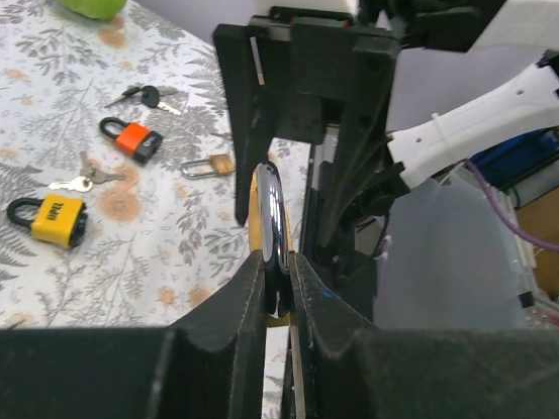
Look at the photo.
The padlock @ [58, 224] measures 4cm across.
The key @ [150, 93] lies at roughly 54cm from the camera.
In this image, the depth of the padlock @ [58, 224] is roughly 37cm.
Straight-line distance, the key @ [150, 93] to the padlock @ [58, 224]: 25cm.
